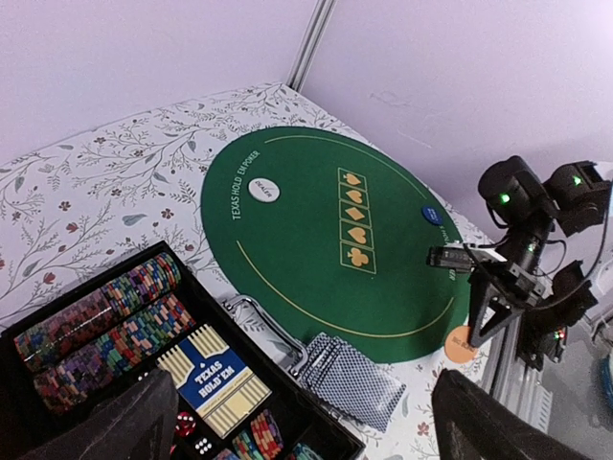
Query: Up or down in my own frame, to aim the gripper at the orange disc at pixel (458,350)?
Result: down
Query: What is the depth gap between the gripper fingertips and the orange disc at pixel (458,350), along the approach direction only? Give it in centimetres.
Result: 18.7 centimetres
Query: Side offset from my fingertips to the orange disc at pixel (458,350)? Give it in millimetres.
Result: right: 186 millimetres
